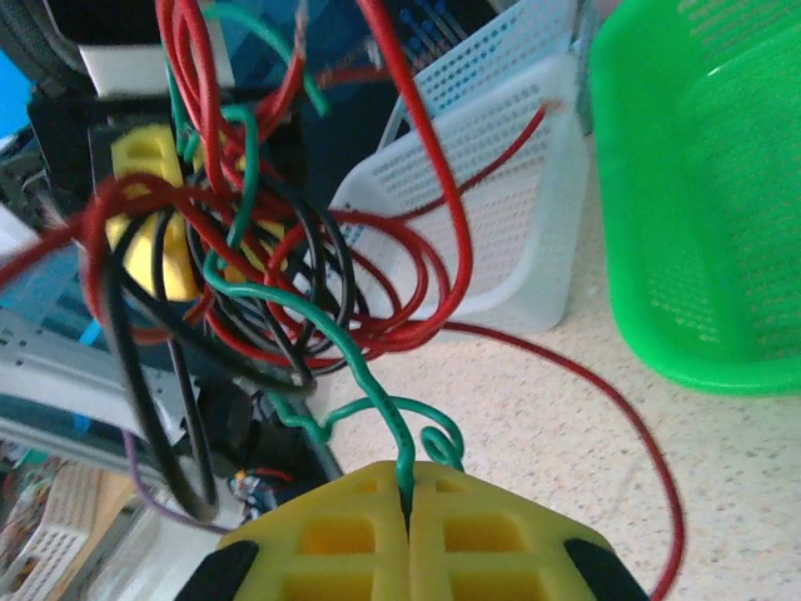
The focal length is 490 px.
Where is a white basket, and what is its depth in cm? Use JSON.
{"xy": [63, 532], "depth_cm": 83.1}
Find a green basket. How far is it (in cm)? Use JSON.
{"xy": [696, 78], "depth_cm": 42.5}
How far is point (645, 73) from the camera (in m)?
0.411
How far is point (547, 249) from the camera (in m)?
0.366
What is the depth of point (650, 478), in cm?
30.2
